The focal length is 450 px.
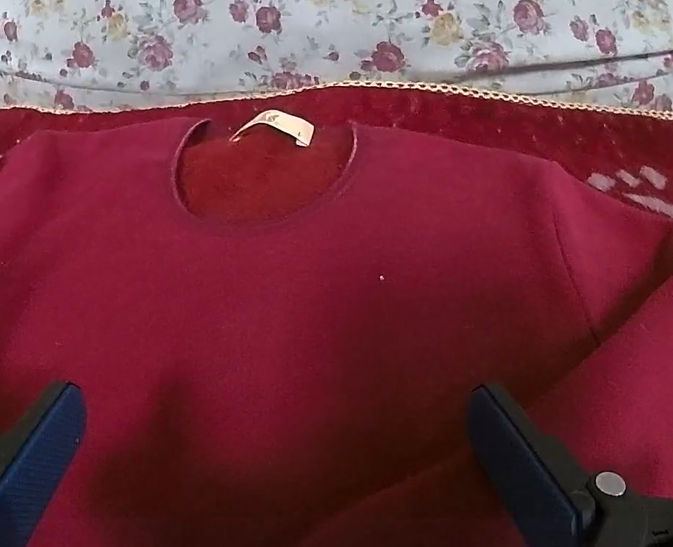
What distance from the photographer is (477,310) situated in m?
0.16

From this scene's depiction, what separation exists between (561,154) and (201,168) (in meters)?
0.23

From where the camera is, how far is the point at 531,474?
8.2 centimetres

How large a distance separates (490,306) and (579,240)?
59mm

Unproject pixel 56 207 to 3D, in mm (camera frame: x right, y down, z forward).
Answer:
(-150, -35, 209)

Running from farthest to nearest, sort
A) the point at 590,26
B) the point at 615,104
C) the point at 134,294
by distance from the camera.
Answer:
the point at 615,104 > the point at 590,26 > the point at 134,294

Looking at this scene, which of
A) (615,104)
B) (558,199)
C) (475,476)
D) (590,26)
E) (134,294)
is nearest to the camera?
(475,476)

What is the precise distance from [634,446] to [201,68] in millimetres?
356

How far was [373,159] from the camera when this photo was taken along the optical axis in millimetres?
230

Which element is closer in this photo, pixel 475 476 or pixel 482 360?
pixel 475 476

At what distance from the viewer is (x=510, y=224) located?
19.1cm

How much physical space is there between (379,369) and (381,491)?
44 millimetres

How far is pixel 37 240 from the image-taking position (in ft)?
0.63

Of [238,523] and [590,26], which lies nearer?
[238,523]

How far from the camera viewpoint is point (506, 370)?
0.478 ft

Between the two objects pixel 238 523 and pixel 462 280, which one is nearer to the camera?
pixel 238 523

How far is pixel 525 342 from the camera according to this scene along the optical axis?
0.498 ft

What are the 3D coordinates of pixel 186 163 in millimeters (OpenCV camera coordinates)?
(-81, -61, 234)

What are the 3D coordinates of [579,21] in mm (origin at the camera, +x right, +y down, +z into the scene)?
(192, -183, 268)

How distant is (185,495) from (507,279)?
14.0 centimetres

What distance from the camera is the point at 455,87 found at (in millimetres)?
308

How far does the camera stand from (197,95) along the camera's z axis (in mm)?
333

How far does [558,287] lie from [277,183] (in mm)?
140
